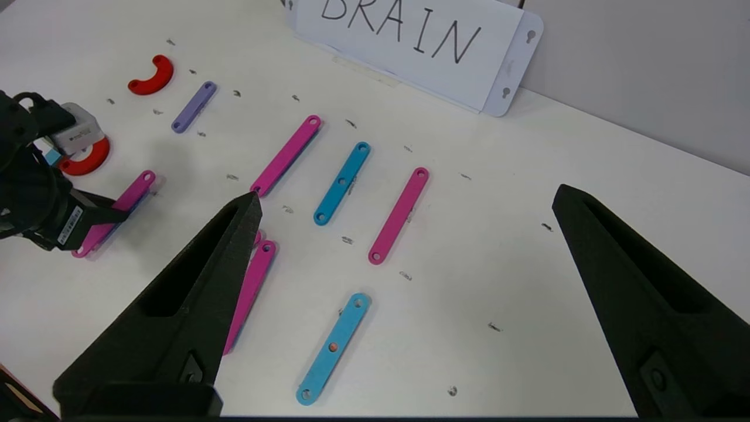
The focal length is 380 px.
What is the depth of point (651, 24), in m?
0.352
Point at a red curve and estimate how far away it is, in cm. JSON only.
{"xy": [162, 77], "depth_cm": 54.1}
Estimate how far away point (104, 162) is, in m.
0.500
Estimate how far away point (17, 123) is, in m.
0.309
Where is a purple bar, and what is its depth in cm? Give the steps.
Location: (193, 106)
Edge pixels: (175, 132), (213, 83)
Size in the image = sqrt((213 - 175)^2 + (132 - 83)^2) = 62 px
Real size: about 8.7 cm
Depth = focal length * real size / size in the image = 380 * 8.7 / 62 = 53.3 cm
